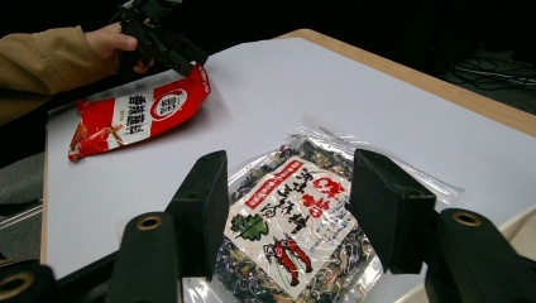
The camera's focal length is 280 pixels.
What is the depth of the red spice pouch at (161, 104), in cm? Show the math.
True span ≈ 20.1 cm
Opposite edges: (75, 131), (210, 89)
Span in pixels = √((210 - 75)² + (131 - 89)²) = 141 px
Depth = focal length × true span / span in pixels = 280 × 20.1 / 141 = 39.9 cm
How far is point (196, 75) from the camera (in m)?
0.466
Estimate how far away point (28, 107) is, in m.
0.425
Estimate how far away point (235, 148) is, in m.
0.356
